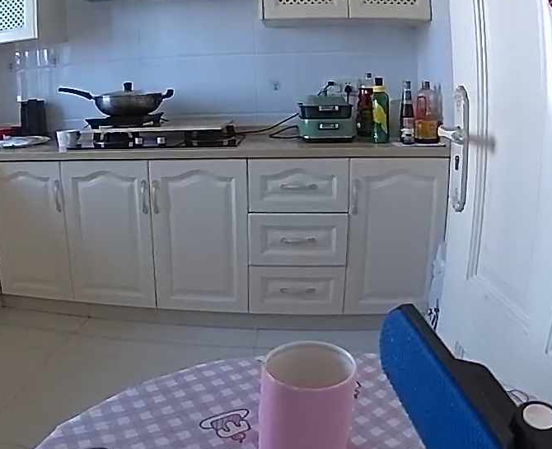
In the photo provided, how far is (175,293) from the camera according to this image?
7.095ft

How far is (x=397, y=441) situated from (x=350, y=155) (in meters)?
1.568

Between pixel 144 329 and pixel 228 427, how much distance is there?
1.729 metres

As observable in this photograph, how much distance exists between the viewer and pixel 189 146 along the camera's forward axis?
210.8cm

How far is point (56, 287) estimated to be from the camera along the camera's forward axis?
2.193 m

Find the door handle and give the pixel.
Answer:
(458, 147)

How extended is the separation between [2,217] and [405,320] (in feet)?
7.750

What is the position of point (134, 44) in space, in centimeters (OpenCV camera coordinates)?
(-69.6, -90.8, 238.1)

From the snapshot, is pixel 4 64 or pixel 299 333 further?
pixel 4 64

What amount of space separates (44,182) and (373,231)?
1403 millimetres

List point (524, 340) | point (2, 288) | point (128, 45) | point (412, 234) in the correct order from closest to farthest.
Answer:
point (524, 340) < point (412, 234) < point (2, 288) < point (128, 45)

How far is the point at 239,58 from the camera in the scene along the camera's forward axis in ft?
7.829

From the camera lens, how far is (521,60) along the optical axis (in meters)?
0.735

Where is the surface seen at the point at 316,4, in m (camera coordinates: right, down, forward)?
(0.202, -0.932, 2.049)

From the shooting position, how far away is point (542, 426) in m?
0.075

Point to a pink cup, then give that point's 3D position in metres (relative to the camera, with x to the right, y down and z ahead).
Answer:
[307,412], at (0.030, 0.150, 0.391)

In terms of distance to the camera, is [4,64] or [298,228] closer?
[298,228]

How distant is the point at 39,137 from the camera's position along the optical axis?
7.540ft

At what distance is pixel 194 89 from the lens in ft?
7.974
